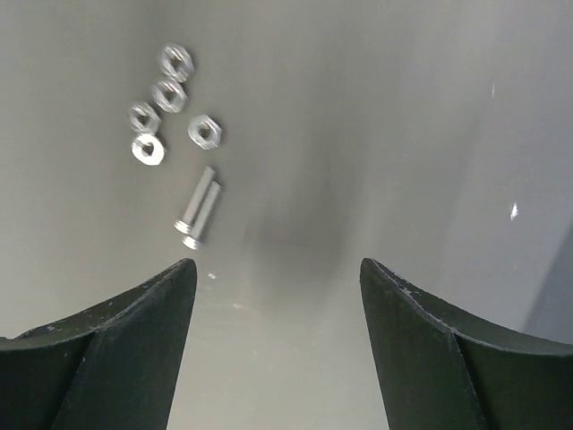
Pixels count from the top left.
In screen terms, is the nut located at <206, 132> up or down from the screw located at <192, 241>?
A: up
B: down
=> A
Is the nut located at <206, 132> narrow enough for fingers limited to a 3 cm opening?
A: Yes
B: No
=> A
